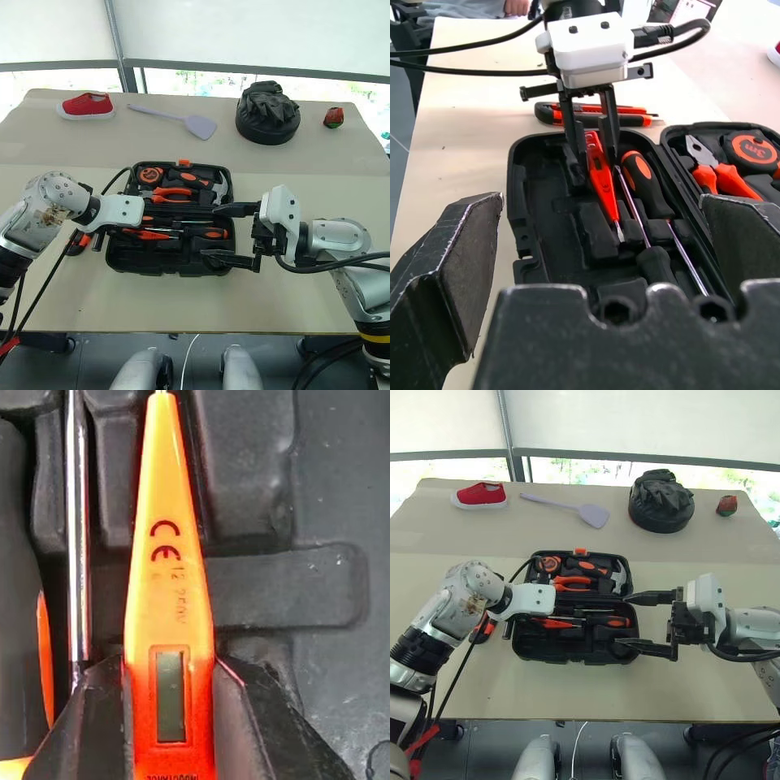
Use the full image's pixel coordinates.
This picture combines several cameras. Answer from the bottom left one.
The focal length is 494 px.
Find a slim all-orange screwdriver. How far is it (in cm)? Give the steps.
Pixel: (159, 657)
Edges: (125, 639), (214, 637)
Size in pixels = sqrt((214 - 125)^2 + (639 - 637)^2) = 89 px
Physical size: about 1.7 cm
Depth = focal length * physical size / size in pixels = 494 * 1.7 / 89 = 9.4 cm
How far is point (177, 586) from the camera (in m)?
0.093
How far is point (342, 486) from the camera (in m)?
0.108
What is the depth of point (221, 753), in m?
0.085
